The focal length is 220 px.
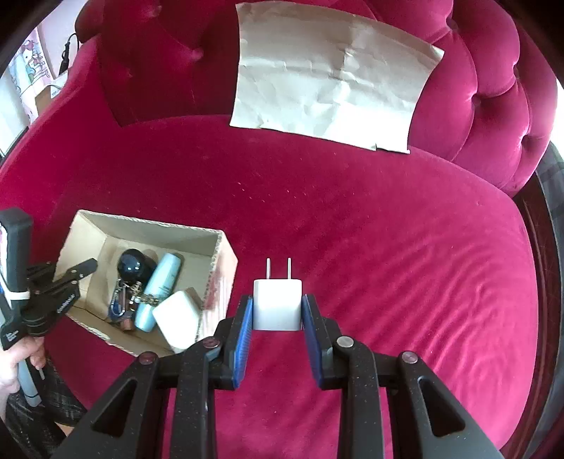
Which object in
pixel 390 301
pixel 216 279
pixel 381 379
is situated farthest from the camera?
pixel 390 301

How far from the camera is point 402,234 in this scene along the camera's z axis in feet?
0.800

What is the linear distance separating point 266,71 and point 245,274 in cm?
30.7

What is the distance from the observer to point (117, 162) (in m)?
0.308

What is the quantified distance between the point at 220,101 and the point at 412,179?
0.364 metres

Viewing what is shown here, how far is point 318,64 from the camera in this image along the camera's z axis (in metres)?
0.251

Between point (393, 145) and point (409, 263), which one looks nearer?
point (409, 263)

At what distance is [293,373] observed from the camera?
178 mm

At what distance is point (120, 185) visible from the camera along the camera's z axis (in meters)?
0.281

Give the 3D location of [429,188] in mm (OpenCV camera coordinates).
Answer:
(246, -83, 281)

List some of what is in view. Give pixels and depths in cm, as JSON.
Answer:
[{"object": "open cardboard box", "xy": [226, 261], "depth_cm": 18.6}, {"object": "seat", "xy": [388, 230], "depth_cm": 24.5}, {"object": "white plug charger", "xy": [277, 304], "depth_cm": 11.3}, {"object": "white block", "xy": [178, 323], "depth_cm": 17.1}, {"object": "pale blue tube", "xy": [160, 290], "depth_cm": 19.0}, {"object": "dark glossy ball", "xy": [131, 267], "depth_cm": 18.8}]

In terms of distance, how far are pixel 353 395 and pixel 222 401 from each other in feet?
0.581

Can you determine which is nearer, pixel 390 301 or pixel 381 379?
pixel 381 379

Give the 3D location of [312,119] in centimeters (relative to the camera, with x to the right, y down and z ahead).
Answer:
(5.5, -19.8, 31.5)

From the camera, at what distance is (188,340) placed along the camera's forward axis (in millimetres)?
165

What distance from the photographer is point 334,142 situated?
0.307 m

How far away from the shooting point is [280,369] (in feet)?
0.589

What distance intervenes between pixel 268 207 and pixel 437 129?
1.138 feet
